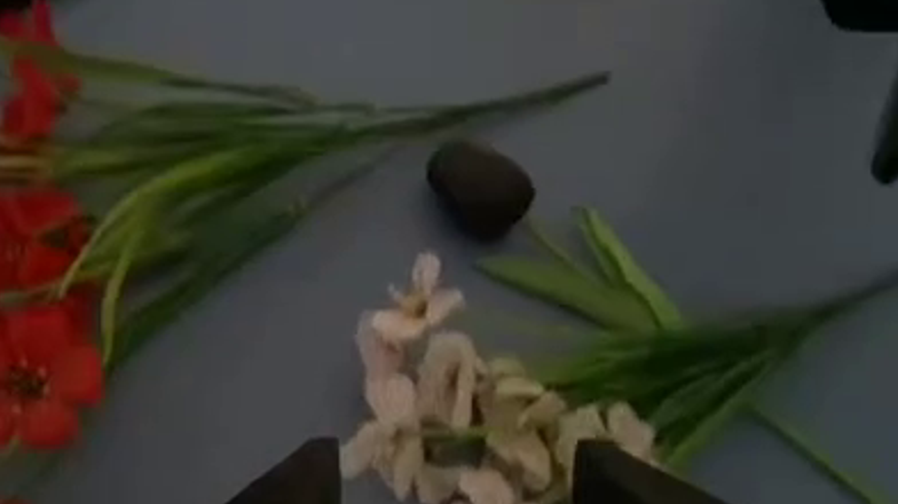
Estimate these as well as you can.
Query: To reach the dark bud in this image, which way should the white spray go vertically?
Result: up
Query: Can you say whether the gripper must move left to come in line with the dark bud, which is not moving? (yes/no)
Result: no
Query: Is advancing the gripper 0.4 m enough to take its fingertips past the dark bud? (yes/no)
Result: yes
Query: If the gripper moves 0.051 m forward, will its fingertips undershoot the white spray? (yes/no)
Result: yes
Query: Which way should the gripper move sideways to get away from the white spray, left or right?
Result: left
